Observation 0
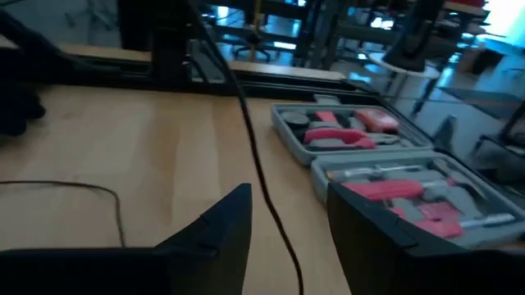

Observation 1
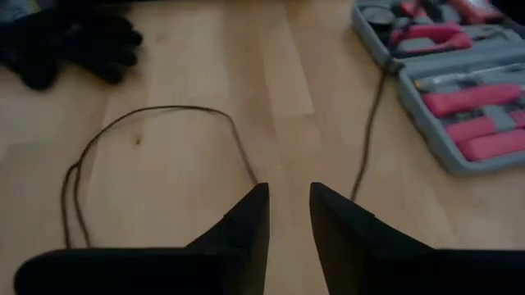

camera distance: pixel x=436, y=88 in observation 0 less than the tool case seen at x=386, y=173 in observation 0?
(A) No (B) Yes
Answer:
A
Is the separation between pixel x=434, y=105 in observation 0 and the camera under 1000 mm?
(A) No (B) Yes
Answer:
A
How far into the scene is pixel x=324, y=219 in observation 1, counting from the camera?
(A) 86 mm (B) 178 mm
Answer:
A
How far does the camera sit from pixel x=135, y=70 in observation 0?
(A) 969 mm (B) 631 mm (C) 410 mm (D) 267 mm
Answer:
C
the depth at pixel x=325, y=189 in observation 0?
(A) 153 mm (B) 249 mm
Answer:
B
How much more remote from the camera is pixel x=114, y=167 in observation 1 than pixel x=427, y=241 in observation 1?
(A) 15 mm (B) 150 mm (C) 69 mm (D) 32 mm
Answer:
D
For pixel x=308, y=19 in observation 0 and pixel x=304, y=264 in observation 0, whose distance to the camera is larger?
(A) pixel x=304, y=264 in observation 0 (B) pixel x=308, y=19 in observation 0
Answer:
B
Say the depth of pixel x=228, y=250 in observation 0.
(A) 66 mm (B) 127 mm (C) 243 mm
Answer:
A
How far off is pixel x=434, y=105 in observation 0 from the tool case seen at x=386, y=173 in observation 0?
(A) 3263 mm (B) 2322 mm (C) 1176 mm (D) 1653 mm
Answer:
A
